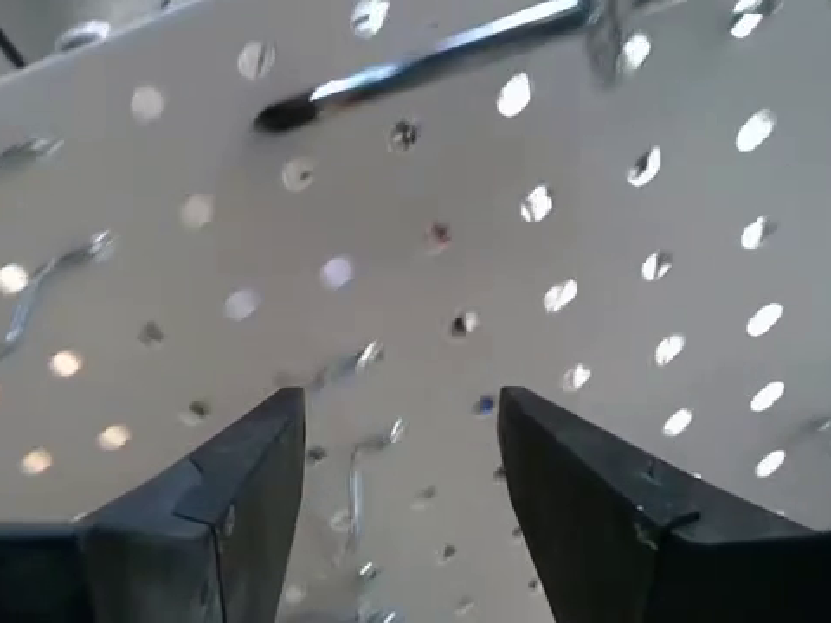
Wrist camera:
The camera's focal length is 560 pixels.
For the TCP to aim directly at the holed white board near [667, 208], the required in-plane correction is 67 mm to the right and 33 mm up.
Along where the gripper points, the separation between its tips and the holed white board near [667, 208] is 44 mm.
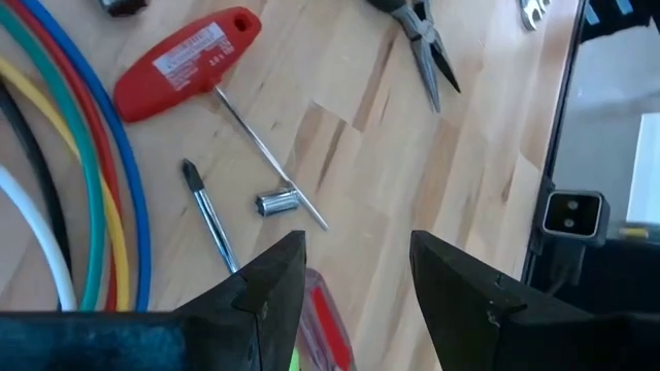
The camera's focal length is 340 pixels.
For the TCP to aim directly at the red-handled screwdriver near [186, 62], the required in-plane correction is 74 mm to the left and 58 mm up.
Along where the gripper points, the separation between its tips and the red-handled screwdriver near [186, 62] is 57 mm.
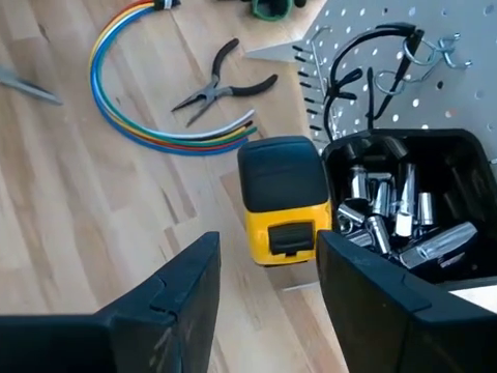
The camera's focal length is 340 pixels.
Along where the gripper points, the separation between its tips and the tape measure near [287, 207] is 68 mm.
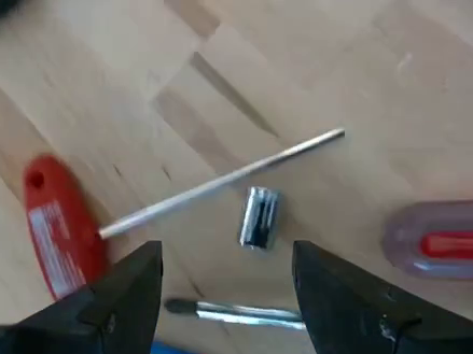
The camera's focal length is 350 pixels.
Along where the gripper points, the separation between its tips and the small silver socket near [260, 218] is 17 mm.
